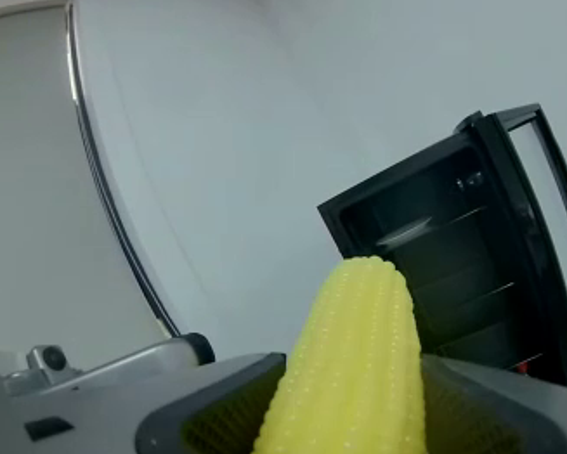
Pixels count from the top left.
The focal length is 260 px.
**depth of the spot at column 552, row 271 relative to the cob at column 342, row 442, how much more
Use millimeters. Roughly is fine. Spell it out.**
two hundred fifty-one millimetres

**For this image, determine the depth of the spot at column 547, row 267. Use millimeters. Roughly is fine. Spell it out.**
three hundred thirty-four millimetres

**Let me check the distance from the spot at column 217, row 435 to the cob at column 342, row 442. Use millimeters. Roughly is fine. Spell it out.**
forty-three millimetres

